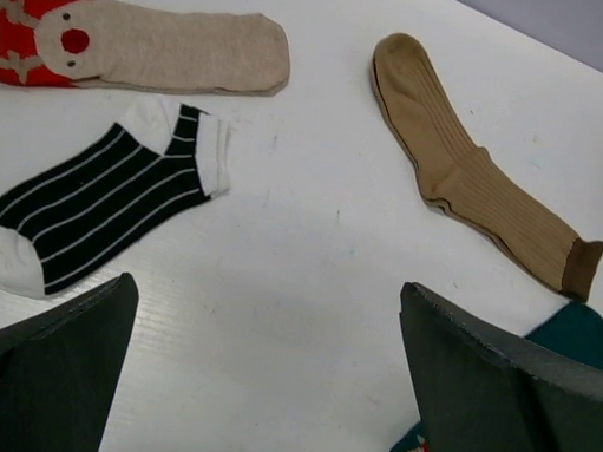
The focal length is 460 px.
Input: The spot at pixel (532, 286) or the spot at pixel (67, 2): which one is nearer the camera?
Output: spot at pixel (67, 2)
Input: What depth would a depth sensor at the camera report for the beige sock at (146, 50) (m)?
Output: 0.383
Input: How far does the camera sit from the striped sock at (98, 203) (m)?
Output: 0.334
